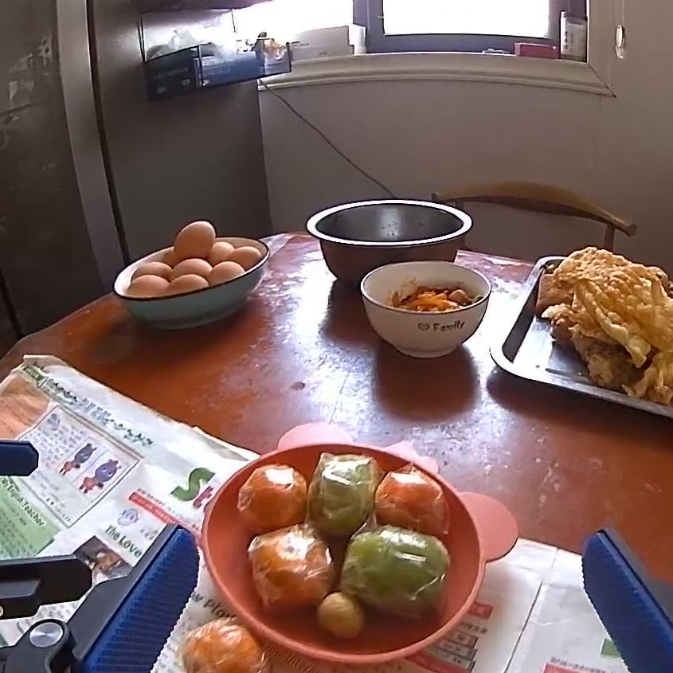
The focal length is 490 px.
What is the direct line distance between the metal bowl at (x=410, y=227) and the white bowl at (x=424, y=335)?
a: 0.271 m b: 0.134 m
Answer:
a
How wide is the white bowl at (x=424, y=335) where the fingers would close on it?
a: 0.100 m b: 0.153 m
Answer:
a
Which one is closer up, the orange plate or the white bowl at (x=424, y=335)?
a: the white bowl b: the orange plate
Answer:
b
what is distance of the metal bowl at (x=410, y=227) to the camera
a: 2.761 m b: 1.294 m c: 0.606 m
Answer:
c
